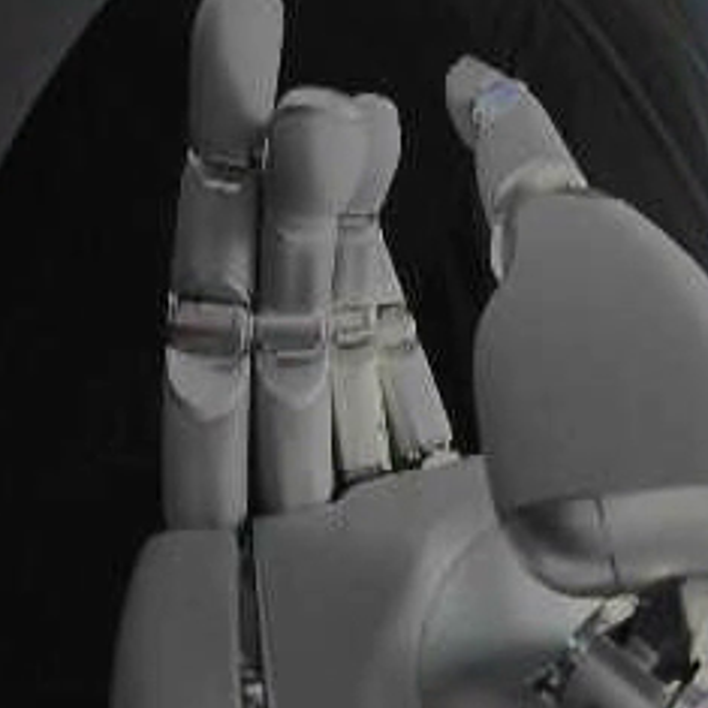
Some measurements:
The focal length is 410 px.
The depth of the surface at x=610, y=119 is 79.5 cm.
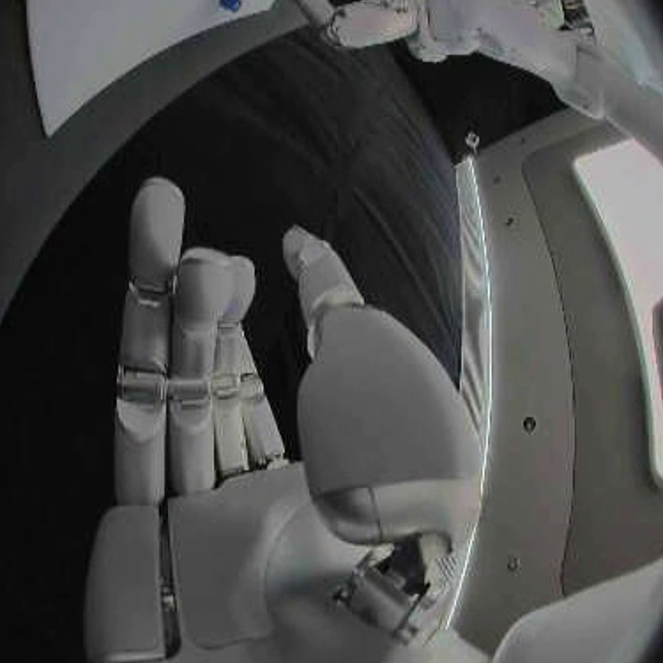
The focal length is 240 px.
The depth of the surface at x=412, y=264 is 132.2 cm.
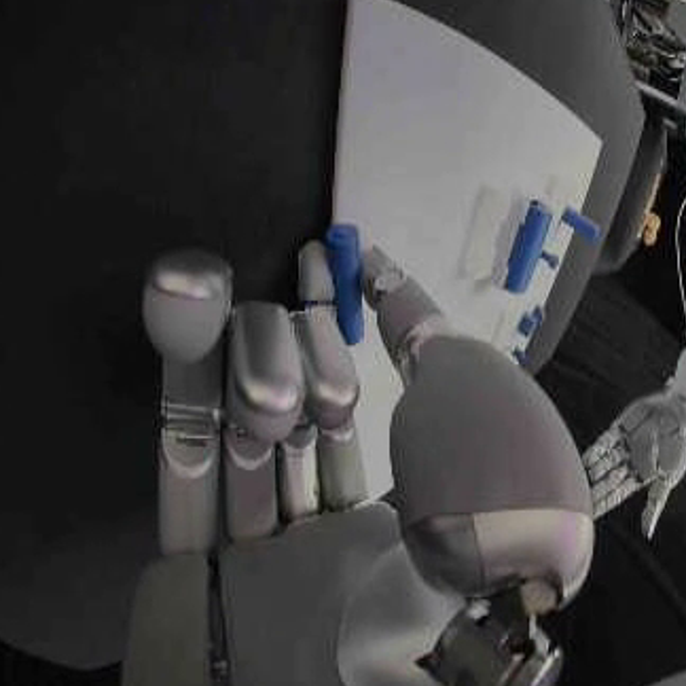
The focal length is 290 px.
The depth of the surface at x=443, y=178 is 14.2 cm.
